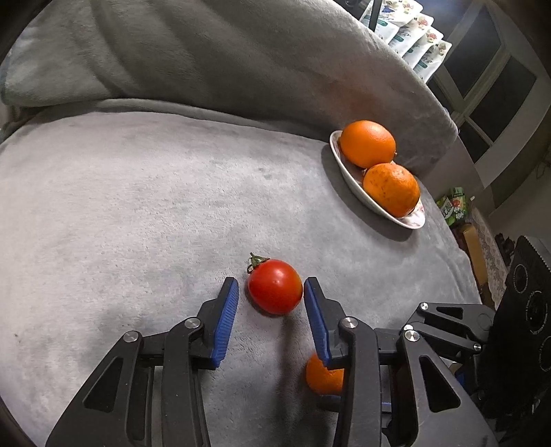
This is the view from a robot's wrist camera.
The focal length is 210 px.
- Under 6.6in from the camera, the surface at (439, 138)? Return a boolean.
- false
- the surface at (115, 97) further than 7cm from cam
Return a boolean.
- true
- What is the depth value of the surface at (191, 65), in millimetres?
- 157mm
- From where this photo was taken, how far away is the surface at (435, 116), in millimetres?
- 286mm
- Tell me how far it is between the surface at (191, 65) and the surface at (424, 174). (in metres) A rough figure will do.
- 0.57m
